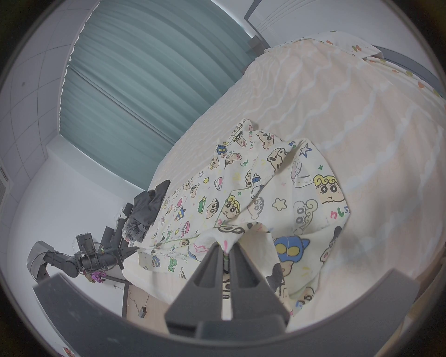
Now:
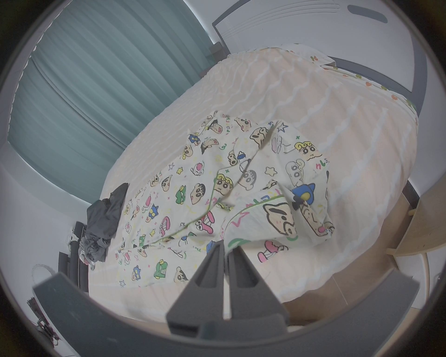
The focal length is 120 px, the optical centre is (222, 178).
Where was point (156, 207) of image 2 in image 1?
[183, 210]
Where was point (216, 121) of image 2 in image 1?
[241, 133]
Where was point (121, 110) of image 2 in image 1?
[169, 110]
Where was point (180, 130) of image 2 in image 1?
[215, 136]
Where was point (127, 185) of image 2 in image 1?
[168, 182]
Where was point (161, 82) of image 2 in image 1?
[204, 82]
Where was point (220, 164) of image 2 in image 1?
[236, 184]
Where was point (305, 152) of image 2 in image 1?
[323, 191]
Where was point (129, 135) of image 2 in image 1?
[178, 132]
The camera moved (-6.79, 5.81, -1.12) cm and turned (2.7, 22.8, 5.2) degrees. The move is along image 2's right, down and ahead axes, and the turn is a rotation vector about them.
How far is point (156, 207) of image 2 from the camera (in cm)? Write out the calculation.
Same point in image 1: (183, 210)
Lens distortion: too large to triangulate
Estimated depth ≈ 31.6 cm
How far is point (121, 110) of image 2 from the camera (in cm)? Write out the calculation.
Same point in image 1: (169, 110)
Lens distortion: too large to triangulate
Estimated depth ≈ 106.8 cm
